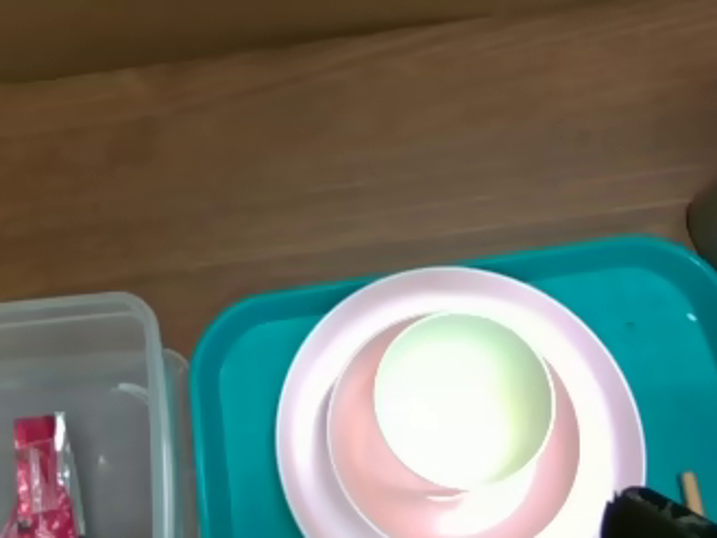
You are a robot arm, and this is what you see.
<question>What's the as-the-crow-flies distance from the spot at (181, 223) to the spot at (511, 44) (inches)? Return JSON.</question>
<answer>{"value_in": 10}</answer>
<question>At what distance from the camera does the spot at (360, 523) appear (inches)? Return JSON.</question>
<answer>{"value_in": 14}</answer>
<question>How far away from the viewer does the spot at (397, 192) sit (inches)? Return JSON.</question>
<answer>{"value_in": 18}</answer>
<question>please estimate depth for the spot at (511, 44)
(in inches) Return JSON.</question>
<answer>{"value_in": 20}</answer>
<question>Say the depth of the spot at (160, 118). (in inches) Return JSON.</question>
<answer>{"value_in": 19}</answer>
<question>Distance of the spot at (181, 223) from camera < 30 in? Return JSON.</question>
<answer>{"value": true}</answer>
